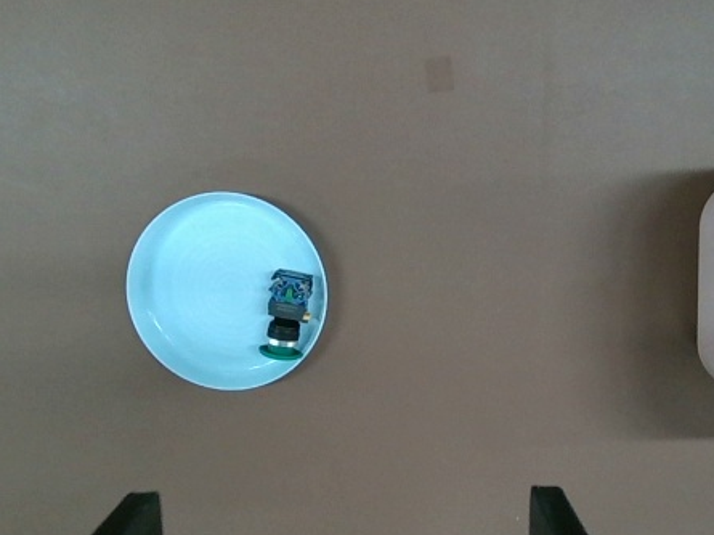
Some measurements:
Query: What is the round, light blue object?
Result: It is a plate.
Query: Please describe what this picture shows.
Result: The picture shows a round light blue plate holding a small device with a circuit-like end and a green base, on a plain brownish surface, with a pale object partly visible at the right edge and two dark gripper tips at the bottom.
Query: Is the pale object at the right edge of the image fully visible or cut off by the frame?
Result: It is cut off by the frame.
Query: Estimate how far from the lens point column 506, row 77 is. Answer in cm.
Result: Approximately 53.8 cm.
